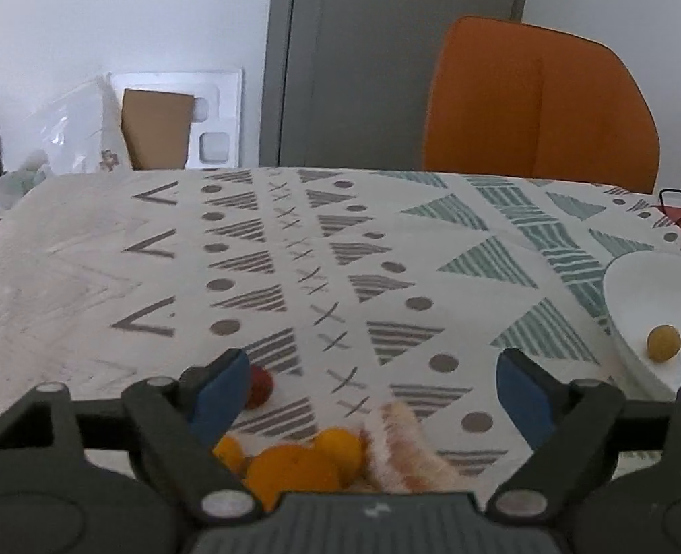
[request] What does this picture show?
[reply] It shows a robot-style gripper over a table with a geometric-patterned cloth, with small round colourful items near its fingers and an orange chair in the background.
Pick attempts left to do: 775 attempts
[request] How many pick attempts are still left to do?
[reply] There are 775 attempts left to do.
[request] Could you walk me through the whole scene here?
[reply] A table covered with a pale cloth printed with triangles, dots and crosses fills most of the view, with an orange chair behind it. A dark two-fingered gripper reaches in from the bottom, near some orange round items, a dark red ball and a pale pinkish piece that looks like a peeled fruit segment. A white dish holding a small yellowish-brown ball sits at the right edge, and a plastic bag, a piece of brown card and a white tray are at the back left.
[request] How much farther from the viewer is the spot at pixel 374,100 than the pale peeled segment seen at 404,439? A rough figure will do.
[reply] approximately 142 cm
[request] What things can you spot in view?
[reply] Gripper, patterned tablecloth, orange chair, white dish, small yellowish-brown ball, dark red ball, orange round items, pale pinkish piece, plastic bag, brown card, white tray
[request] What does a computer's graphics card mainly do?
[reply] It mainly does the calculations needed to draw images and video on the screen.
